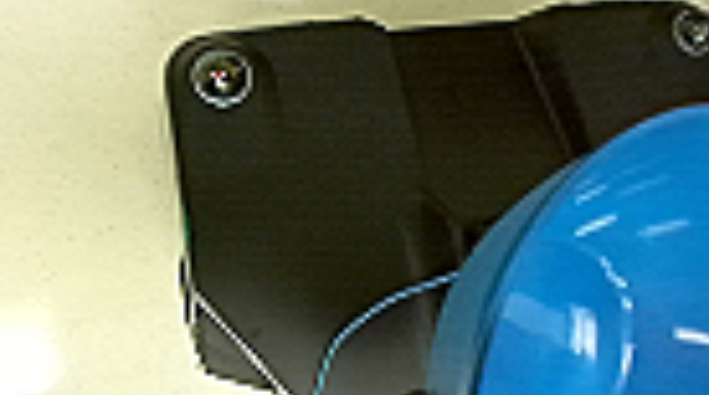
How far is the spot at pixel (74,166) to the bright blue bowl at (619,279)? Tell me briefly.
About 716 mm.

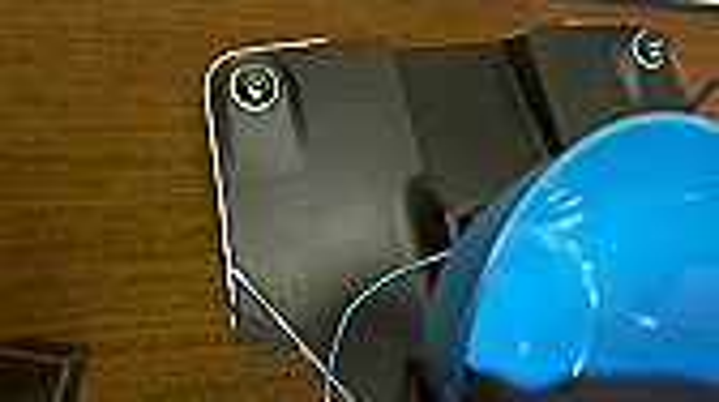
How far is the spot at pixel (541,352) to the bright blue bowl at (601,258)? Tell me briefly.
About 53 mm.

